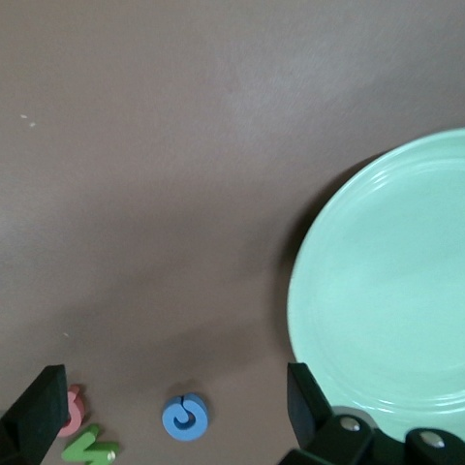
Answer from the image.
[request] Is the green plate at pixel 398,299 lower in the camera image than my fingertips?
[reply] no
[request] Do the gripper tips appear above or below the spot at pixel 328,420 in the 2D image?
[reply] above
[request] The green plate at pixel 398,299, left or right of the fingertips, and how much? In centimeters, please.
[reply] right 13.9 cm
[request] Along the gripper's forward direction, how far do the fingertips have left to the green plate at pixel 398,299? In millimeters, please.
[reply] 78 mm
